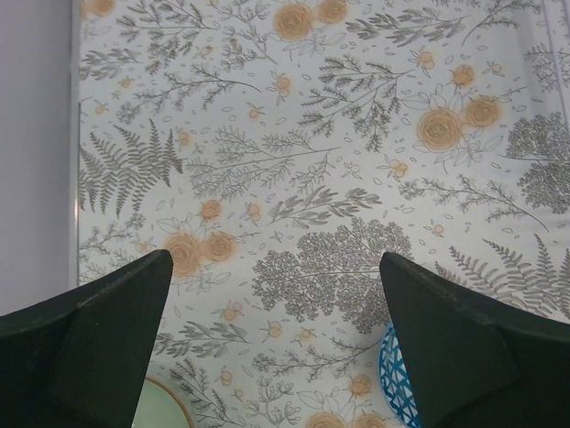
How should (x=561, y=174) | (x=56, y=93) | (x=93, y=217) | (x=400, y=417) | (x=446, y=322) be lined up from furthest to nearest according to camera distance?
(x=56, y=93) → (x=93, y=217) → (x=561, y=174) → (x=400, y=417) → (x=446, y=322)

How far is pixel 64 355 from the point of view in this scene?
0.076 m

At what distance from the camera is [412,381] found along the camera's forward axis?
116mm

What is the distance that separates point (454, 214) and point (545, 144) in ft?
0.333

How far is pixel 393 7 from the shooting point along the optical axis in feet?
1.157

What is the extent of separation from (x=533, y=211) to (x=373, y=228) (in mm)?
141

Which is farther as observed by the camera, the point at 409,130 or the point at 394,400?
the point at 409,130

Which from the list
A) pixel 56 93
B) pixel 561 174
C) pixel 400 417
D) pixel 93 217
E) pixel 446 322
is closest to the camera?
pixel 446 322

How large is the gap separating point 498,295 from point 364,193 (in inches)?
5.87

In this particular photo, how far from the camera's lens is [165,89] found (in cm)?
38.4

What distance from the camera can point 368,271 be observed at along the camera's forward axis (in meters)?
0.338

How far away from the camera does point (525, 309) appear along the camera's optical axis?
1.035 ft

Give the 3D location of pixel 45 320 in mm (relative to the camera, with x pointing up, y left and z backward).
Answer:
(-23, 51, -75)

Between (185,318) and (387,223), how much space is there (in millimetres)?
221

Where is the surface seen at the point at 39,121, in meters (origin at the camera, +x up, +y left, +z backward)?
(0.103, 0.273, -0.391)

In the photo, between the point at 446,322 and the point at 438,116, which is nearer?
the point at 446,322

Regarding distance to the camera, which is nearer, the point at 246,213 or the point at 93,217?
the point at 246,213

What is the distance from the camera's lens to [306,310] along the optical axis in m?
0.344

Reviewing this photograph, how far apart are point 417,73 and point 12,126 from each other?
40.9 centimetres

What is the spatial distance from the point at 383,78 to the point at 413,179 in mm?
102

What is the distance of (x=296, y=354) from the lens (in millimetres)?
343

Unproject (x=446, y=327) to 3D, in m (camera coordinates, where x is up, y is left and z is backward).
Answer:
(-0.029, -0.042, -0.093)

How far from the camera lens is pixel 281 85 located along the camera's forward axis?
14.34 inches
